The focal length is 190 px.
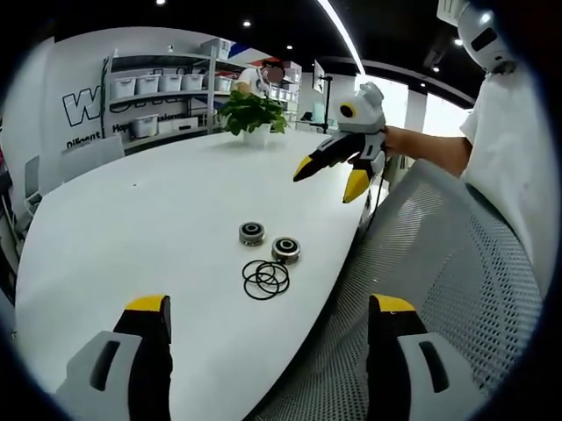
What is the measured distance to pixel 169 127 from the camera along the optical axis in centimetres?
201.1

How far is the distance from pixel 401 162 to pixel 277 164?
731 millimetres

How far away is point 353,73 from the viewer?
4113mm

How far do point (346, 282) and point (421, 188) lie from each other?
199 millimetres

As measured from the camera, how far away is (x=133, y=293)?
175mm

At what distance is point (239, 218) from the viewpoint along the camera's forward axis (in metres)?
0.349

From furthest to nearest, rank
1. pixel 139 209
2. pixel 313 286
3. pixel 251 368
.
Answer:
1. pixel 139 209
2. pixel 313 286
3. pixel 251 368

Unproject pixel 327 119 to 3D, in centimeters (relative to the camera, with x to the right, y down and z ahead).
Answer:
(60.5, -116.1, 203.2)

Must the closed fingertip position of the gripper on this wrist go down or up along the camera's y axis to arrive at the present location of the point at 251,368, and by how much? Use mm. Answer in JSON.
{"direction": "down", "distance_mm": 91}

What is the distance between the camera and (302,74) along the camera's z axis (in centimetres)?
473.1

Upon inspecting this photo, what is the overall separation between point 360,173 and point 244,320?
0.733 feet

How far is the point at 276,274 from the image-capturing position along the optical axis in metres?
0.242

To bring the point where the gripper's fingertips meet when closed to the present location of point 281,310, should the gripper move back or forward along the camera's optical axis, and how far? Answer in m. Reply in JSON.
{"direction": "forward", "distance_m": 0.079}

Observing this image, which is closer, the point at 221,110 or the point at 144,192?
the point at 144,192

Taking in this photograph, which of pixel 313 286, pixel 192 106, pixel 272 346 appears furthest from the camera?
pixel 192 106

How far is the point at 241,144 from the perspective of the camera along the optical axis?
0.969 meters

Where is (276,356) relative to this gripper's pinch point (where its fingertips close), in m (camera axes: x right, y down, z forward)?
(-0.005, 0.084, 0.030)

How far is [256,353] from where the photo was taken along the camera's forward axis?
0.482 feet

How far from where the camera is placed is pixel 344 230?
0.344 meters

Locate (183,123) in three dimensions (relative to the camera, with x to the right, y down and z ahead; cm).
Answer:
(-133.9, -127.7, 215.2)

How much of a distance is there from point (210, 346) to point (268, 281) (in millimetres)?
114

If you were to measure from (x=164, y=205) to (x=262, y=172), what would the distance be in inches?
12.55

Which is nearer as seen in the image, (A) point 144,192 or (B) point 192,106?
(A) point 144,192

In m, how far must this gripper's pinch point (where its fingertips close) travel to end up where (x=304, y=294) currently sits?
0.114

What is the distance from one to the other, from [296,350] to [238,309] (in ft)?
0.266

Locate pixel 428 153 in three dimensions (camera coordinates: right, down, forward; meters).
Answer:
(0.289, -0.117, 0.257)

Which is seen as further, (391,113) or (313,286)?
(391,113)
